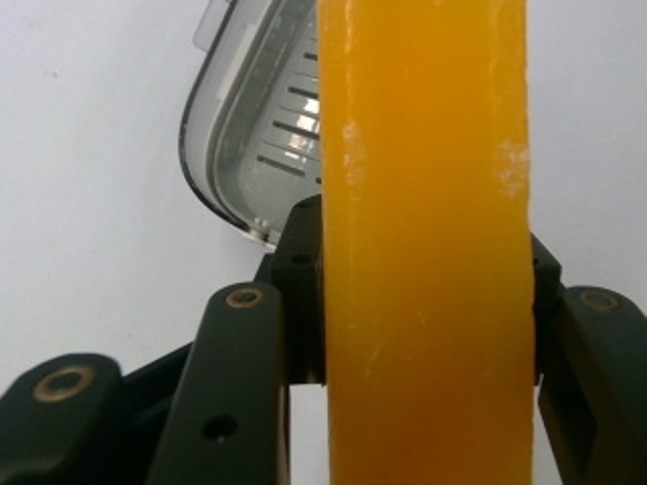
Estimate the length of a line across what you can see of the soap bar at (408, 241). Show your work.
Actual size ≈ 3.4 cm
Edge pixels: (325, 244), (529, 239)
Size in the image = √((529 − 325)² + (244 − 239)²) = 204 px
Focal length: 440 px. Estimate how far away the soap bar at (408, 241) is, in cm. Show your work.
Distance from the camera = focal length × actual size / size in the image = 440 × 3.4 / 204 = 7.3 cm
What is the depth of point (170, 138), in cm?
22.2
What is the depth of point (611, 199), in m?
0.201
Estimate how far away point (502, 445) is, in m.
0.075
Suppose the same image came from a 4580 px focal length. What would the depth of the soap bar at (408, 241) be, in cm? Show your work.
Distance from the camera = focal length × actual size / size in the image = 4580 × 3.4 / 204 = 76.3 cm
